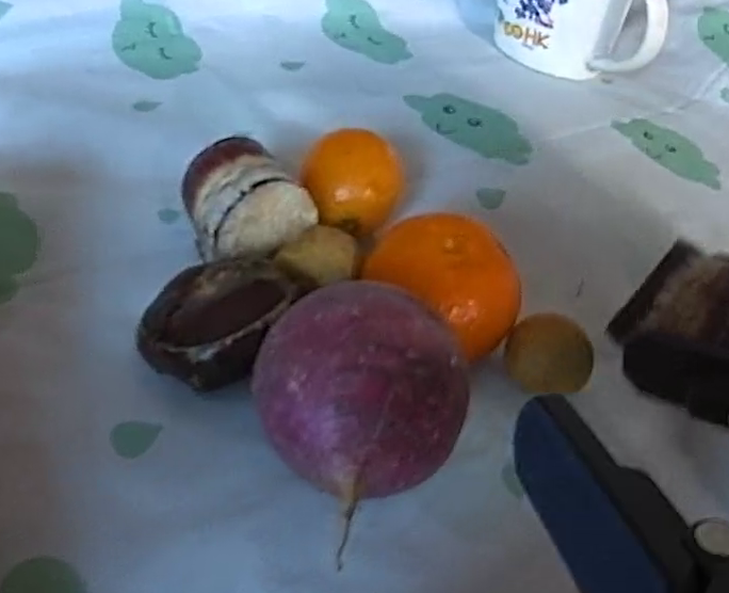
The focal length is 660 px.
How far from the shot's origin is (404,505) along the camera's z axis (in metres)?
0.161

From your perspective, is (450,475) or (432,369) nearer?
(432,369)

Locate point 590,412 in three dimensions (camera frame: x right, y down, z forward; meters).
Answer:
(0.070, 0.036, 0.191)

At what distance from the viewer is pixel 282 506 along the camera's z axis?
15.5 centimetres

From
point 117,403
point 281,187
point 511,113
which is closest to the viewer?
point 117,403

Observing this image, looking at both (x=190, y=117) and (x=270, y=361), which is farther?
(x=190, y=117)

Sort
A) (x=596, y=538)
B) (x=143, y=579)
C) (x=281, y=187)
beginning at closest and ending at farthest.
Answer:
(x=596, y=538) < (x=143, y=579) < (x=281, y=187)

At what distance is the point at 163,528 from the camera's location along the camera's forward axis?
0.145m

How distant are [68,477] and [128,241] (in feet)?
0.298

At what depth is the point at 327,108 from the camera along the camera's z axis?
0.290 meters

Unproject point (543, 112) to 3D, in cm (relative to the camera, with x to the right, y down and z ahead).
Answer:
(9.5, -9.2, 32.1)

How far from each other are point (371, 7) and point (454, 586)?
0.330 meters

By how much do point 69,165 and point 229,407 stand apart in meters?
0.128

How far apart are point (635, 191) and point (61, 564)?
27.0 centimetres

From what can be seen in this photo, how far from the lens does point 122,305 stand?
19.1 cm

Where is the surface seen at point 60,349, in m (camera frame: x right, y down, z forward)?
(-0.088, 0.017, 0.175)

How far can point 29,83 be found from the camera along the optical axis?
26.9 cm

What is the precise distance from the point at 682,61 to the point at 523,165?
0.202 meters

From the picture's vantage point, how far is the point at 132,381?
0.173 meters

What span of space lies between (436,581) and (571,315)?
0.353 feet

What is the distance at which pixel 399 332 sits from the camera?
0.138 meters

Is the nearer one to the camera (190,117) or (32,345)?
(32,345)

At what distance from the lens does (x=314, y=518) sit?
155 millimetres
